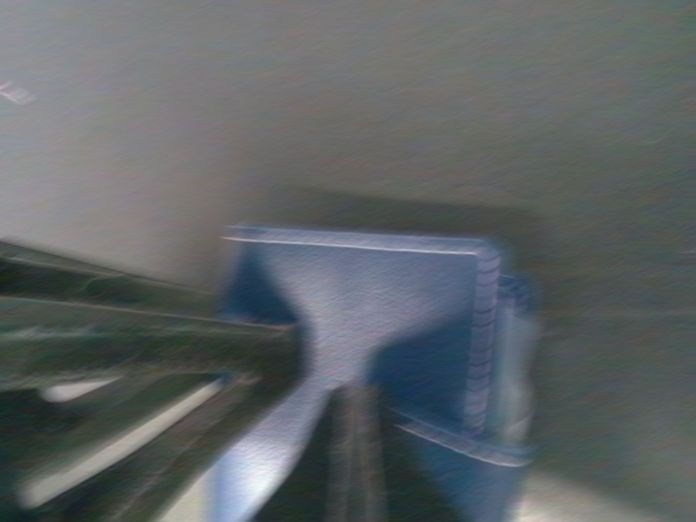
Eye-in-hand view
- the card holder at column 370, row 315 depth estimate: 10.0 cm
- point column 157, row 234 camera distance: 14.6 cm
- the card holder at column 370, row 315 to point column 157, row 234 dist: 8.7 cm
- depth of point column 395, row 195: 11.5 cm
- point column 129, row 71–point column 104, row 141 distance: 2.7 cm
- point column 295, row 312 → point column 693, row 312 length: 9.0 cm
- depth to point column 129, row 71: 14.9 cm
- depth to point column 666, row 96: 9.3 cm
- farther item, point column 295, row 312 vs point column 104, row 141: point column 104, row 141
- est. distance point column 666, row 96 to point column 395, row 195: 6.4 cm
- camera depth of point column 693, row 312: 9.1 cm
